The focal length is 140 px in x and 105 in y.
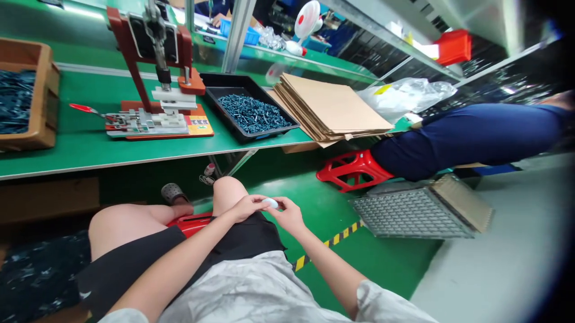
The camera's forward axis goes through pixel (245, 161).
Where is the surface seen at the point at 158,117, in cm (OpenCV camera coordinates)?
(-20.9, -14.0, 33.8)

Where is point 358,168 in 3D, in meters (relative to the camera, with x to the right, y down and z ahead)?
(1.028, 0.081, 1.270)

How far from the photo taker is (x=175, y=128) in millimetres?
361

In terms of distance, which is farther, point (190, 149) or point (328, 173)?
point (328, 173)

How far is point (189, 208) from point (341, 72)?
2.06m

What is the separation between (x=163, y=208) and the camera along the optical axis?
605mm

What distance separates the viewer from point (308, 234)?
0.35m

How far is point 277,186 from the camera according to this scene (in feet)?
4.56

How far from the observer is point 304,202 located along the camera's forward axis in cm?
134.1

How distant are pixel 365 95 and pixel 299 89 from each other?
62.1 centimetres

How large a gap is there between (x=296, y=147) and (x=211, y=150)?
116.4cm

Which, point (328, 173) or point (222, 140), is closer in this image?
point (222, 140)

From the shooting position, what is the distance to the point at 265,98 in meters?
0.57

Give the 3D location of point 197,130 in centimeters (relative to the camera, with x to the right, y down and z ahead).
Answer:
(-13.4, -11.5, 39.0)

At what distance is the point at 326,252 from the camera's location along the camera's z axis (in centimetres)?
33.6

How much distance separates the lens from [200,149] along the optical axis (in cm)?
39.1

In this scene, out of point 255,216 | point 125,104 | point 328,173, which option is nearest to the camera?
point 125,104

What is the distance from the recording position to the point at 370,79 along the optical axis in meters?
1.62

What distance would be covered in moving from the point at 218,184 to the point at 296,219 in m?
0.32

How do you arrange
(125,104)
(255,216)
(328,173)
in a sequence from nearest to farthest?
(125,104) < (255,216) < (328,173)

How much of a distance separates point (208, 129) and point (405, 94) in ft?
3.90

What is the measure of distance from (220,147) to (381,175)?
1489 mm

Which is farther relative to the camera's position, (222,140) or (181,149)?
(222,140)
